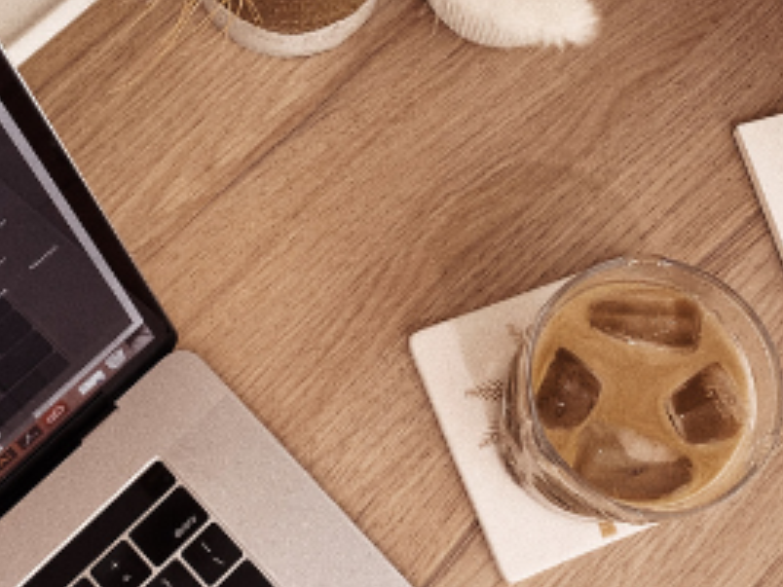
1. Can I get the width of the glass of iced coffee seen at x=641, y=395?
Options: 3.7 inches | 6.4 inches
3.7 inches
2. Can you estimate how long the square paper coaster seen at x=471, y=436 is?
Options: 8.6 inches | 3.9 inches | 1.8 inches | 18.8 inches
3.9 inches
3. What's the distance from my viewpoint to the square paper coaster seen at x=471, y=436?
Options: 12.5 inches | 26.6 inches
26.6 inches
